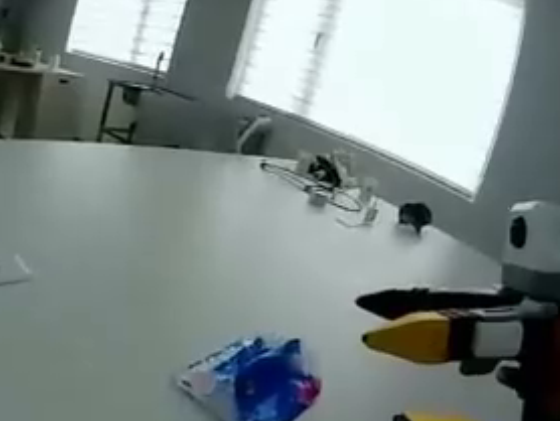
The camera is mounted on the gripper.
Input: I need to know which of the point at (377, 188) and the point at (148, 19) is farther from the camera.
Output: The point at (148, 19)
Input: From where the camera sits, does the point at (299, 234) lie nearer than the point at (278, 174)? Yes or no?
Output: Yes
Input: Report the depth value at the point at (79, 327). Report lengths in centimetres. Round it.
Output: Roughly 38 cm
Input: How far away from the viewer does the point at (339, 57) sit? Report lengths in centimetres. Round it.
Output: Roughly 245 cm
